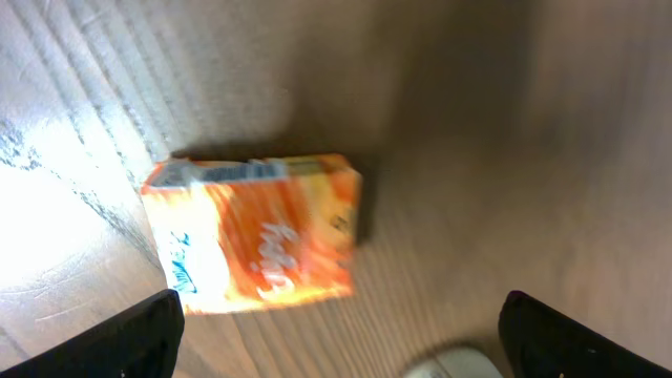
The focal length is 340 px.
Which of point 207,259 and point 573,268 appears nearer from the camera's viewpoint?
point 207,259

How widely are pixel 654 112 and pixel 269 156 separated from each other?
19.0cm

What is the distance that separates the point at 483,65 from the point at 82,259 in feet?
0.602

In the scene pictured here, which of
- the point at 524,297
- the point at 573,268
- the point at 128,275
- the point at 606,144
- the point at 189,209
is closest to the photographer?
the point at 524,297

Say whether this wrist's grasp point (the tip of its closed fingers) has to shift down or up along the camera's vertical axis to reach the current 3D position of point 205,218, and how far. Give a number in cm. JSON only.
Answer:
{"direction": "up", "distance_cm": 2.4}

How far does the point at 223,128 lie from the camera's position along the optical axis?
0.425ft

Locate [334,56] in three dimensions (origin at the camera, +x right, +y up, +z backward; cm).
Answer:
(-0.1, 5.0, -12.8)

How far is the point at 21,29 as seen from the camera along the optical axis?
10.6cm

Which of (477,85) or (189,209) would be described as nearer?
(189,209)

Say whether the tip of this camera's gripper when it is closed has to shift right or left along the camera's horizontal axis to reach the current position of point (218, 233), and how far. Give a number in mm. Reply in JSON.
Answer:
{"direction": "left", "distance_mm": 40}

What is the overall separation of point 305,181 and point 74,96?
0.277 ft

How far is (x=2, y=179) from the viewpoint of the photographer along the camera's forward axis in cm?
12.1

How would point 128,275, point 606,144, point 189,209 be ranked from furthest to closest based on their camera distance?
point 606,144, point 128,275, point 189,209

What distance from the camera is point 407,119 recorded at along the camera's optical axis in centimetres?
14.3

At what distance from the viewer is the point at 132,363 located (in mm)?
79

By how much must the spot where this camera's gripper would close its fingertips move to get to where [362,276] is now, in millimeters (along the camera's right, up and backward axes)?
(13, -9, -74)

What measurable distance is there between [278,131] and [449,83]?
0.073 meters

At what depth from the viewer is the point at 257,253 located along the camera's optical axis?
4.76 inches

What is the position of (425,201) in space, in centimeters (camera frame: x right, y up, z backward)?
(4.1, -0.5, -16.0)

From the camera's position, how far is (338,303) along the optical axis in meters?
0.173

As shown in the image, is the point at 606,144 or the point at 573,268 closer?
the point at 606,144

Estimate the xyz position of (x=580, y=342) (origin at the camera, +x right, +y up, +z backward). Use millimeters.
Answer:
(47, -30, -65)

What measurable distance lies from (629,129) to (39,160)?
0.849 ft

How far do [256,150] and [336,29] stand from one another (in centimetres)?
5.5

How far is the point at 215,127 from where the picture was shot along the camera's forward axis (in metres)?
0.129

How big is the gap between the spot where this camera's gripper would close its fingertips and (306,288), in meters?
0.036

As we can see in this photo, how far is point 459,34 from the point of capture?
0.135 meters
